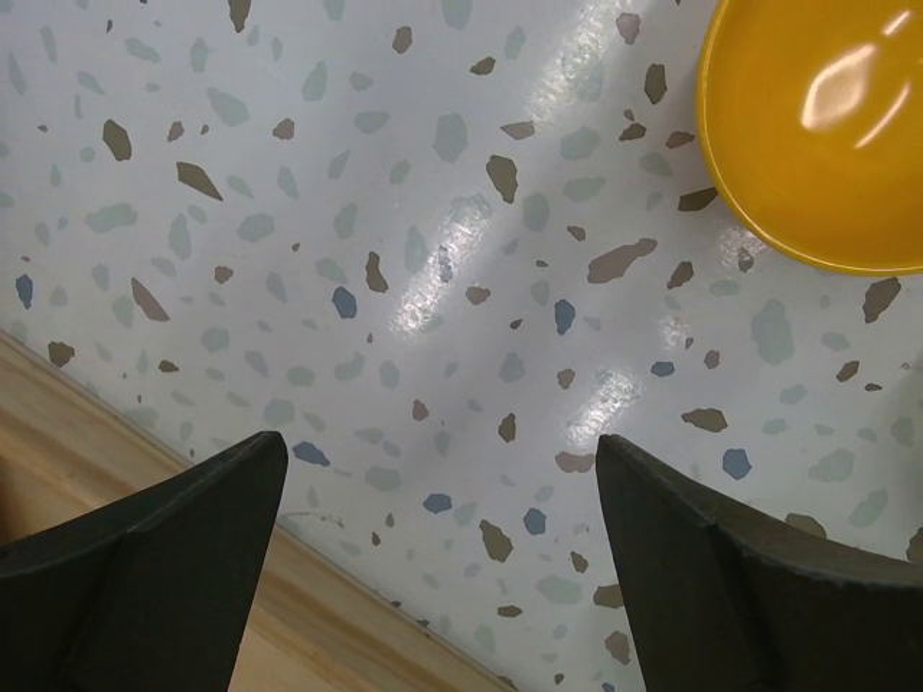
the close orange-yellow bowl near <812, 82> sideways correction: 12 cm to the right.
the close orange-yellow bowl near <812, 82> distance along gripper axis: 11 cm.
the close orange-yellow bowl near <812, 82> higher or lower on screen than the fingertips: Higher.
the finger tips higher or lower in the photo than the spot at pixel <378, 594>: Higher.
